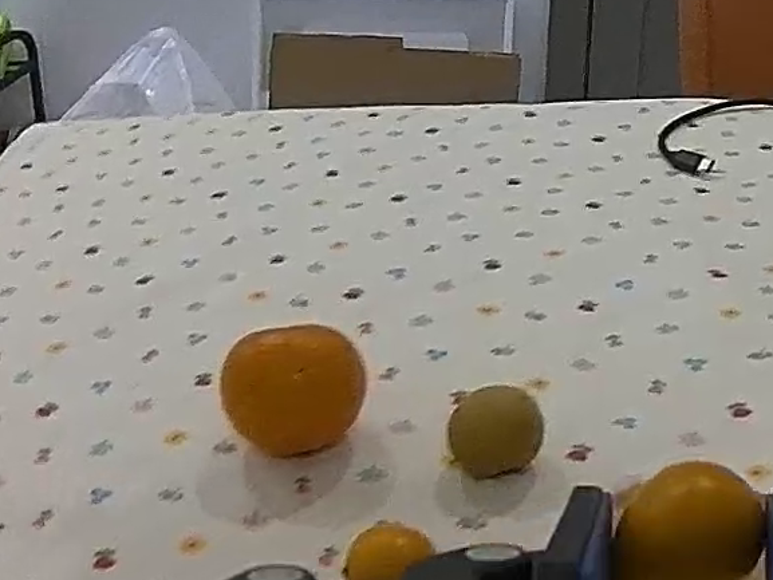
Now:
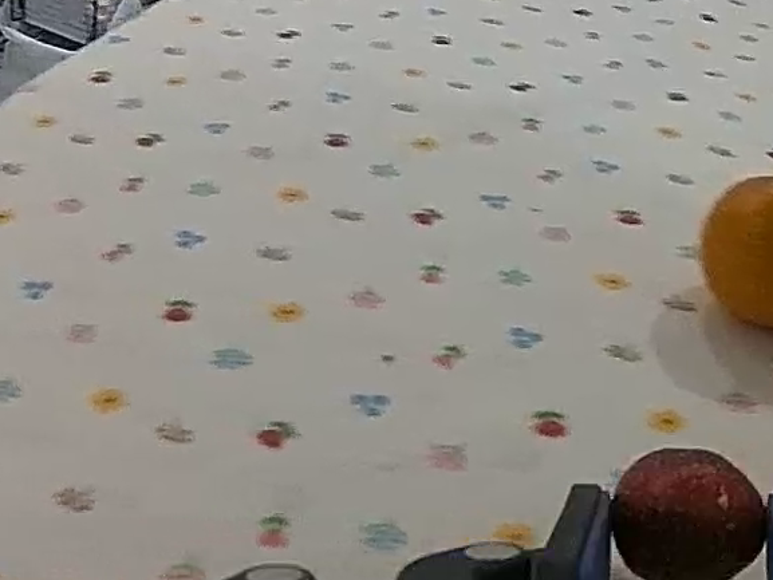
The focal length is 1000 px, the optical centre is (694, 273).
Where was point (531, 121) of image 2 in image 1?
[145, 309]
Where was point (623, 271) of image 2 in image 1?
[186, 427]
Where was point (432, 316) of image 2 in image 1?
[35, 489]
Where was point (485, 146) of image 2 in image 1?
[103, 340]
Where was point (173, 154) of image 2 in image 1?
out of view
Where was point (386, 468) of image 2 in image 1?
out of view
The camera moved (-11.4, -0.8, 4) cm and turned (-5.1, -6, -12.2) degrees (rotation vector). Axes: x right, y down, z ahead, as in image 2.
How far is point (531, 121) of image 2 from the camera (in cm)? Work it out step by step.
Match in image 1: (145, 309)
Lens distortion: too large to triangulate
Depth by eye: about 31.4 cm
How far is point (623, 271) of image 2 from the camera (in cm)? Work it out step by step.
Match in image 1: (186, 427)
Lens distortion: too large to triangulate
Depth by eye: about 25.8 cm
